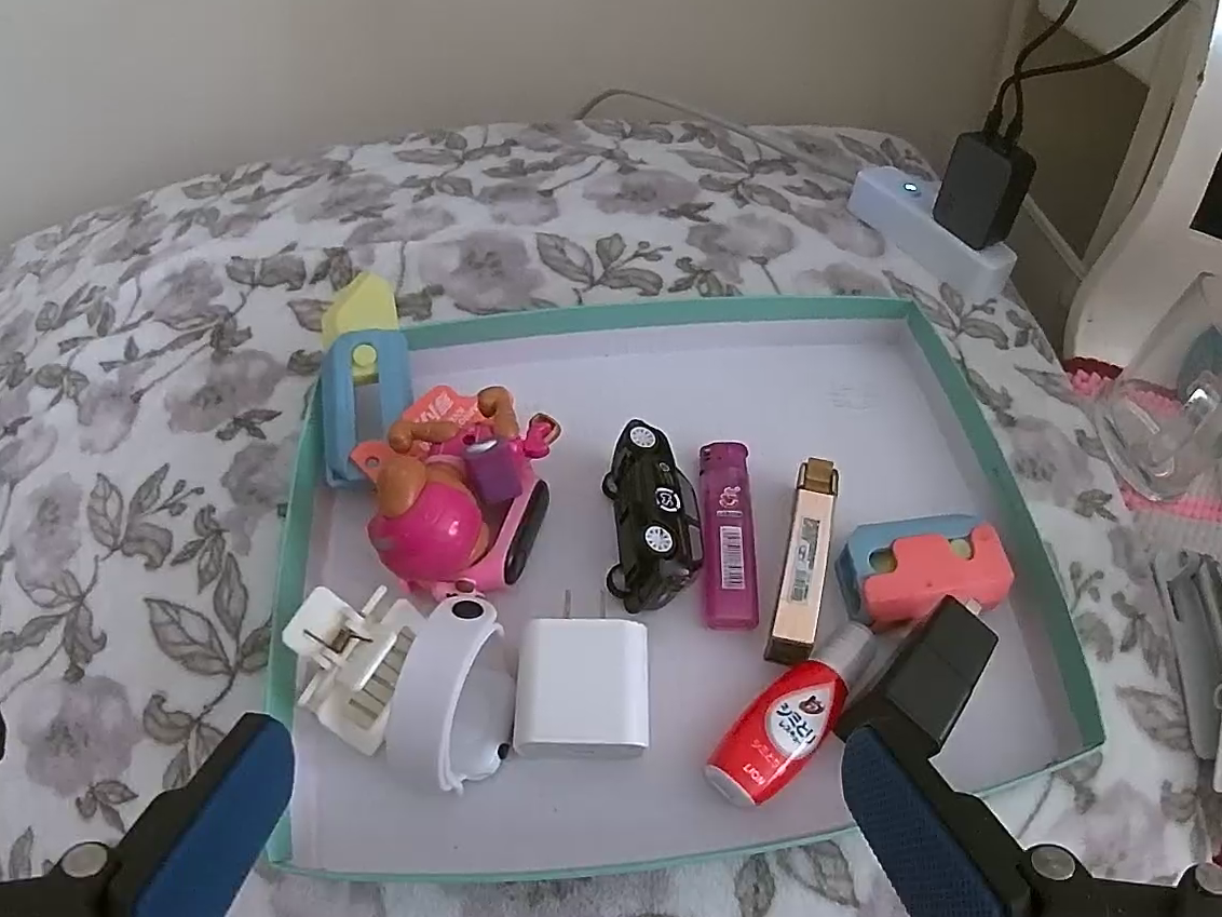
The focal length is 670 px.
> If this photo were flipped upside down, would the white clip appear above the black toy car?
yes
> The gold harmonica sits toward which compass direction, west or east, if this photo was taken with the camera level and looking north?
east
> Would pulling the gold harmonica toward the white clip mean dragging it to the left in the image?
yes
> Slicing the image top to bottom at a point between the black adapter and the red-and-white tube, would the black adapter be in the left or right half?
right
> If the wrist camera were rolled a full turn about its viewing axis before the shot, which side of the white clip would the white plug appear on, right or left?
right
> Moving the center of a region of interest from the black adapter over to the white plug, is the horizontal move to the right or left?
left
